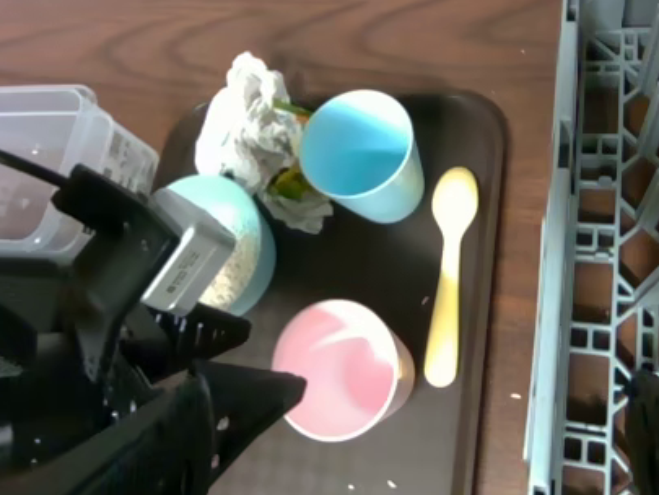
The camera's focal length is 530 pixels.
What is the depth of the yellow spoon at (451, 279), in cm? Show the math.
Physical span ≈ 15.6 cm
Endpoints: (447, 385), (456, 169)
Span in the image = √((456 − 447)² + (385 − 169)²) = 216 px
Distance from the camera = focal length × physical span / span in the image = 530 × 15.6 / 216 = 38.3 cm
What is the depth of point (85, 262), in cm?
22.2
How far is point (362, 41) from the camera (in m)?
0.473
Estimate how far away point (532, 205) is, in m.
0.383
